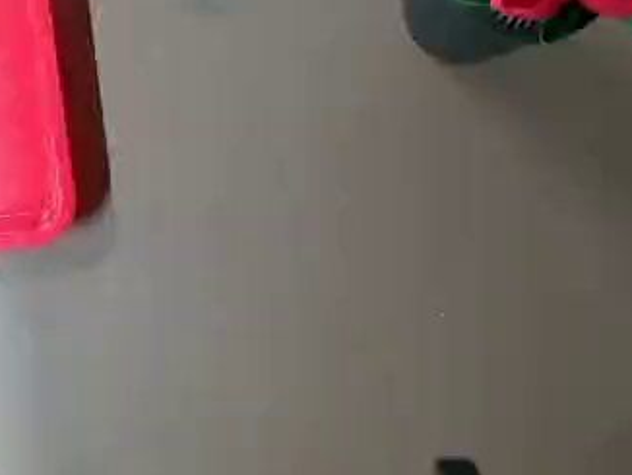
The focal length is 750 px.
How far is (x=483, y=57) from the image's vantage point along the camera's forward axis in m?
0.56

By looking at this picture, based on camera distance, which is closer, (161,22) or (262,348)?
(161,22)

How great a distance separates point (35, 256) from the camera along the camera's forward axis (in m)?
0.62

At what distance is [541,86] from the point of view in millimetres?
623

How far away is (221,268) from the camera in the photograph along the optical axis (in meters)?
0.63

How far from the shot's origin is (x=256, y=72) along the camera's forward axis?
606 millimetres

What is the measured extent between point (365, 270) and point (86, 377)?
10.07 inches

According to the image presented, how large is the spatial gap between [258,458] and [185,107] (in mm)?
308

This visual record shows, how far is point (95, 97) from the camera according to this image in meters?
0.60

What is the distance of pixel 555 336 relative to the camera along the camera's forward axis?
25.87 inches

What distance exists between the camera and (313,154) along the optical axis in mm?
620

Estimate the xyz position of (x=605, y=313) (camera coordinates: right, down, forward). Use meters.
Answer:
(0.244, 0.063, 0.657)

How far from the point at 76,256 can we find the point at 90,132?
0.10m

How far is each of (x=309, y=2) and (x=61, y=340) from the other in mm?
351

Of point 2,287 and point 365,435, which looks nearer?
point 2,287

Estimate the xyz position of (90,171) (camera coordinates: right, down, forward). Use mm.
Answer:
(-188, -55, 610)

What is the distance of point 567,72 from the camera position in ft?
2.04

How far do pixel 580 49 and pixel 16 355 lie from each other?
0.54 metres

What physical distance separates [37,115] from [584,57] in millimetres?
450

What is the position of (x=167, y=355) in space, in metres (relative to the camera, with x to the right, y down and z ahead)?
(-0.128, 0.101, 0.640)

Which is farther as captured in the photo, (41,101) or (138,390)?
(138,390)
